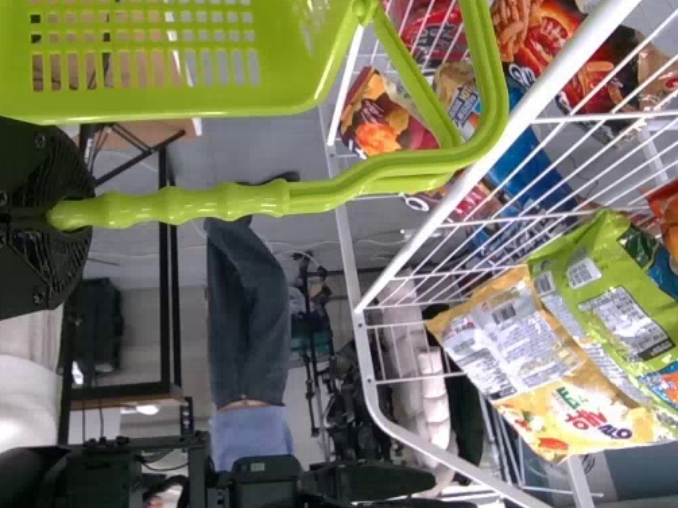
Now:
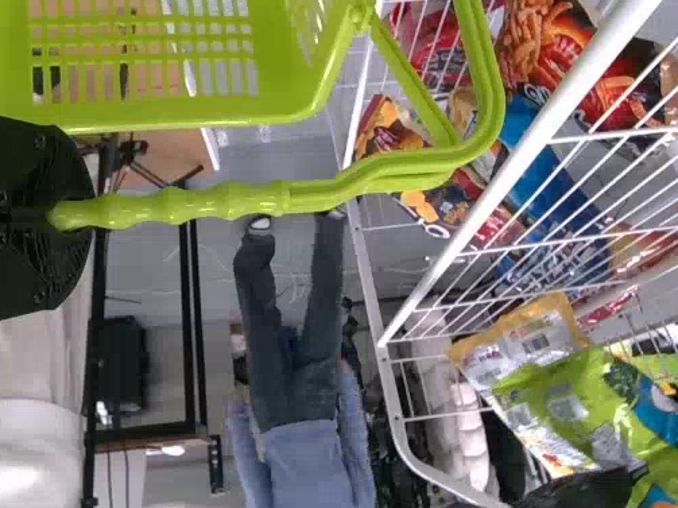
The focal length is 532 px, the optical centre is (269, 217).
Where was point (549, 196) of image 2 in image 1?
[526, 174]
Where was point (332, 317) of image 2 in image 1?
[306, 285]
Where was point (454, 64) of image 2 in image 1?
[443, 40]
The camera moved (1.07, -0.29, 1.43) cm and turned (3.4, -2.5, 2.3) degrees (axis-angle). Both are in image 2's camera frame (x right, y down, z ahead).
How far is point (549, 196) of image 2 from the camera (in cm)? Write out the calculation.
Same point in image 1: (526, 174)
Lens distortion: small
With the camera's turn undone = (526, 174) rotated by (-3.4, 2.5, -2.3) degrees = (553, 194)
Disparity in x = 553 - 549 = 4 px, too small to triangulate
Depth by eye ≈ 56.7 cm
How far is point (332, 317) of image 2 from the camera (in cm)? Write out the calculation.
Same point in image 1: (306, 285)
Lens distortion: small
With the camera's turn undone = (306, 285) rotated by (-3.4, 2.5, -2.3) degrees = (333, 316)
Disparity in x = 333 - 332 = 1 px, too small to triangulate
Depth by eye ≈ 205.3 cm
